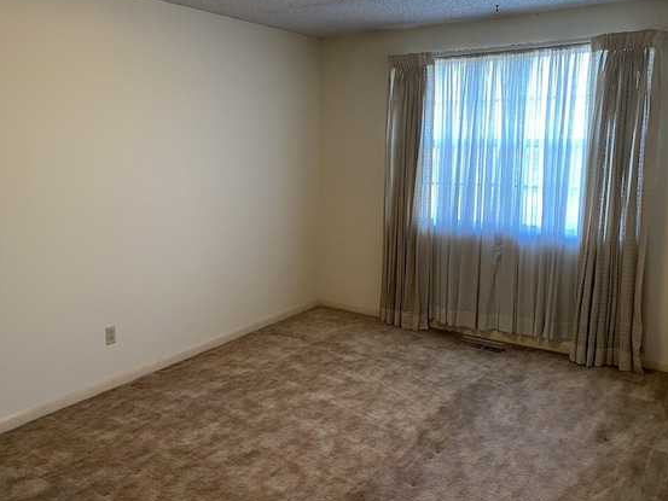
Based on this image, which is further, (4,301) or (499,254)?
(499,254)

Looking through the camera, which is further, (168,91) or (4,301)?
(168,91)

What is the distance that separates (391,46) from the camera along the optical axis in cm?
454

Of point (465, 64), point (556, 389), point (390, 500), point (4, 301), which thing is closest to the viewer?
point (390, 500)

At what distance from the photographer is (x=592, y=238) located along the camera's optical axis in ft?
12.3

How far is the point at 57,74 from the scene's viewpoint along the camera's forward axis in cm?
300

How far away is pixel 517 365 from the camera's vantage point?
12.9ft

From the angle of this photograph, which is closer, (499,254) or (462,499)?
(462,499)

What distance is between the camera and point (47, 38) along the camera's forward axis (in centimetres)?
294

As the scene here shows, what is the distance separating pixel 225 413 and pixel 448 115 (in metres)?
2.75

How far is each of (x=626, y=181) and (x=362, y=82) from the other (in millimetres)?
2240

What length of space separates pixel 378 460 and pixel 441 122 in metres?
2.68

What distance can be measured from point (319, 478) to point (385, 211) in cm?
256

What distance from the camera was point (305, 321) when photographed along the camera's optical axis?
4821mm

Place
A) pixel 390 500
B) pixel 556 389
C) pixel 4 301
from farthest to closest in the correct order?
pixel 556 389 > pixel 4 301 > pixel 390 500

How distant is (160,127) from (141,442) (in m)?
1.96

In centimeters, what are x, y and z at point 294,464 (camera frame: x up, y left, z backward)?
(-103, 19, -268)

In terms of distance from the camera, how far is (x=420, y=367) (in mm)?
3861

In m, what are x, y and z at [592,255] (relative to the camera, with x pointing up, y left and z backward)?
(-0.03, -1.77, -3.78)

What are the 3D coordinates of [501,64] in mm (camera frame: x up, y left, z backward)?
(1373, -1238, -4029)

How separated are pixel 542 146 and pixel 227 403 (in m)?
2.77

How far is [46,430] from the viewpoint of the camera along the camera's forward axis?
2.96 metres

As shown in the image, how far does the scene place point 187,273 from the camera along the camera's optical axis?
12.9 feet
